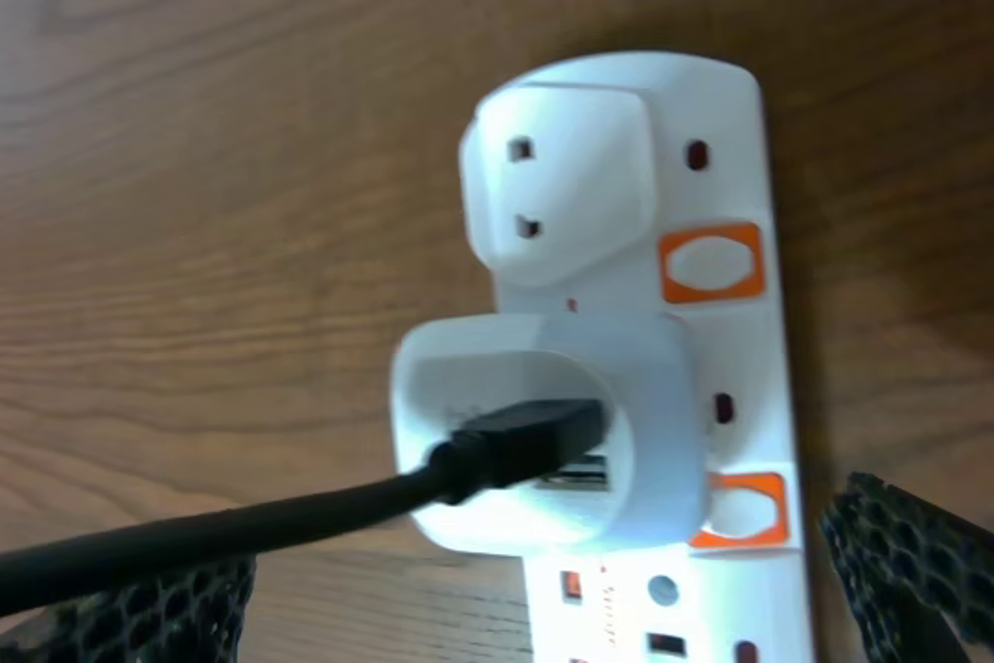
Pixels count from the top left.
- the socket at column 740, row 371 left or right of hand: right
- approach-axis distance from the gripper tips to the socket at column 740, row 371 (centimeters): 4.1
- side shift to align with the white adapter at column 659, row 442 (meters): 0.025 to the right
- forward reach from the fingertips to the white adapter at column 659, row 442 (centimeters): 1.3
